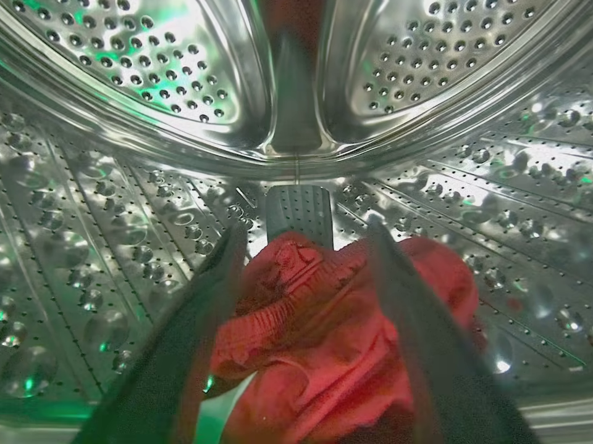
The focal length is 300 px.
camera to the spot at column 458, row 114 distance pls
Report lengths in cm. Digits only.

26.9

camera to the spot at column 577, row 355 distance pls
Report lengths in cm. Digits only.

15.7

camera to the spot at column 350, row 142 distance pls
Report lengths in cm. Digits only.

30.9

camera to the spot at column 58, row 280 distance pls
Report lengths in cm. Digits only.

19.7

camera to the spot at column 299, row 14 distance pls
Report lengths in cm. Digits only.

22.1

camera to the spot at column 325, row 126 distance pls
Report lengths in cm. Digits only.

30.0

